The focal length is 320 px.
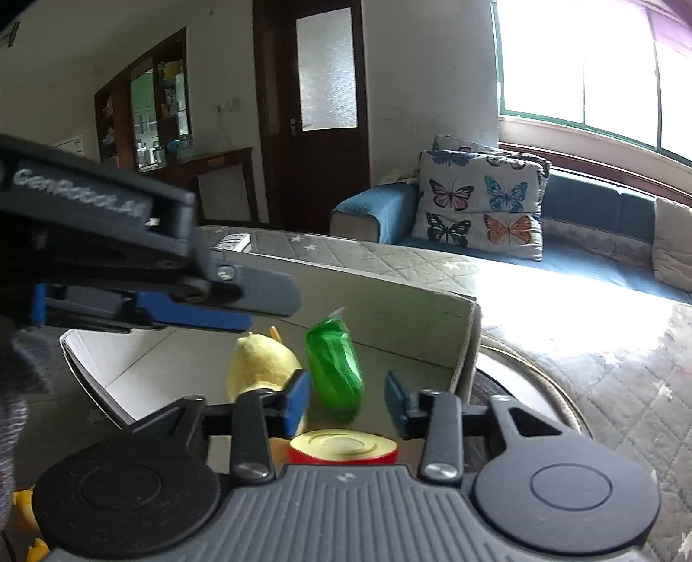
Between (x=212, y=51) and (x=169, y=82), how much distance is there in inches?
31.76

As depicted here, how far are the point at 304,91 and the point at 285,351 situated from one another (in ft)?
8.363

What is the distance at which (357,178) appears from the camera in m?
2.111

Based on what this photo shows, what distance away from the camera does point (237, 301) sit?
112mm

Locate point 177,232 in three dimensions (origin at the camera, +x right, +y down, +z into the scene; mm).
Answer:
(-43, -17, 73)

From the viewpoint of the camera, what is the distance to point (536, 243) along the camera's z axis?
123.1cm

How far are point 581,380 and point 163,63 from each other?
3.714 m

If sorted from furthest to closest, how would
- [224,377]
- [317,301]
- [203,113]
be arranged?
[203,113], [317,301], [224,377]

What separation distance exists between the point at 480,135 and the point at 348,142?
3.019 ft

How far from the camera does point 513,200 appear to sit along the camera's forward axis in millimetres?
1267

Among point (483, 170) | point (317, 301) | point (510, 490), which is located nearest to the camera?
point (510, 490)

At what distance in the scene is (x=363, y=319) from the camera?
0.884ft

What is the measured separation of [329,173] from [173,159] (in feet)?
4.428

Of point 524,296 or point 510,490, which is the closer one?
point 510,490

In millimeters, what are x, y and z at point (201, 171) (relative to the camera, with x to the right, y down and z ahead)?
(-958, -851, 1856)

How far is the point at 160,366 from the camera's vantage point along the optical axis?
0.261 meters

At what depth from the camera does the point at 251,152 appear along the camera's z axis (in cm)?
222.8

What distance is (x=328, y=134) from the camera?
2.105 meters

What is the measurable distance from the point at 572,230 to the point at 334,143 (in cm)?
166.3

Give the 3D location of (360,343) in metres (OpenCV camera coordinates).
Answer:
(0.012, 0.038, 0.283)

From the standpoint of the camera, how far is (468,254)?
1281 millimetres

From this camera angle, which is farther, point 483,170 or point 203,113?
point 203,113

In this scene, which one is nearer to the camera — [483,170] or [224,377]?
[224,377]
